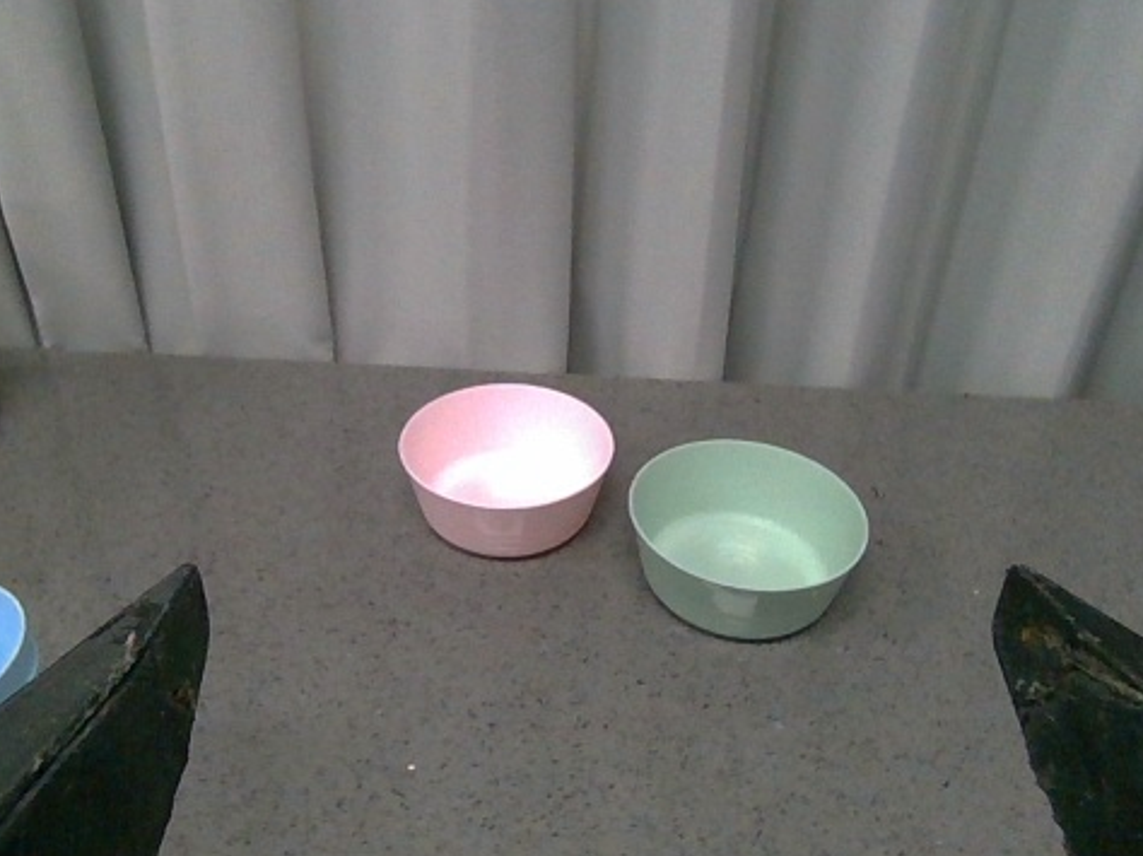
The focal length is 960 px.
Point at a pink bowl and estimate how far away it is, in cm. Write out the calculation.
Pixel: (505, 461)
Edges: (406, 470), (606, 470)
Size in the image = 606 - 406 = 200 px
Actual size: about 11.2 cm
Depth = focal length * actual size / size in the image = 960 * 11.2 / 200 = 53.8 cm
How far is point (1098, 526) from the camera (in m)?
0.543
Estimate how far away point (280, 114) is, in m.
0.605
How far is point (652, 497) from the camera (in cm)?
51.4
